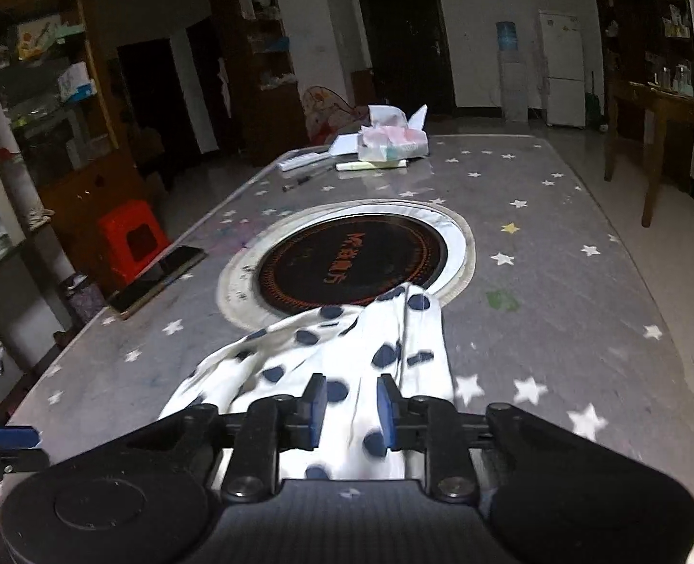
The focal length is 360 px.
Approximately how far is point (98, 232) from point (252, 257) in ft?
6.065

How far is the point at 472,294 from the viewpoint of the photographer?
1.084ft

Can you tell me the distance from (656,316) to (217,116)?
16.454 feet

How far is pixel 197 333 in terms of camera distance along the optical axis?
35.9 cm

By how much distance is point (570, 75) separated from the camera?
9.909 ft

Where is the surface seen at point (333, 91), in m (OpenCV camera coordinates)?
(-0.160, -2.230, 3.770)

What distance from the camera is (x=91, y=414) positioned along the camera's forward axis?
10.93 inches

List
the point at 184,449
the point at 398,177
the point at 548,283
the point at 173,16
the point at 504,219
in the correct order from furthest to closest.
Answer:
the point at 173,16 → the point at 398,177 → the point at 504,219 → the point at 548,283 → the point at 184,449

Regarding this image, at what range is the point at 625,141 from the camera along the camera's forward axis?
9.542 ft

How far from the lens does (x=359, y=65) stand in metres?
4.002

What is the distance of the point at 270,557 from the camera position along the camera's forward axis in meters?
0.038

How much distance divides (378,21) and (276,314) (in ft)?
16.081

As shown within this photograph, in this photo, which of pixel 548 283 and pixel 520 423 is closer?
pixel 520 423

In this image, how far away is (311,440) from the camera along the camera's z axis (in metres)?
0.088

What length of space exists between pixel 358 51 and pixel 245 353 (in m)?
4.743

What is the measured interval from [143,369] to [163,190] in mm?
4190

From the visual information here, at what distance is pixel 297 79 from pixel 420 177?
3.940 meters

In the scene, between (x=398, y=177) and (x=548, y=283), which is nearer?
(x=548, y=283)

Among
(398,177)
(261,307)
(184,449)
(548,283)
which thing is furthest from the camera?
(398,177)

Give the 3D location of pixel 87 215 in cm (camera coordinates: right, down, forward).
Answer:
(-153.8, -40.6, 168.7)

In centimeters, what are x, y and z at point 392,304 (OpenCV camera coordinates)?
(3.7, 1.8, 28.6)

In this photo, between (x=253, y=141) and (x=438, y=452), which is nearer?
(x=438, y=452)

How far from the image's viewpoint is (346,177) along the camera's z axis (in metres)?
0.682
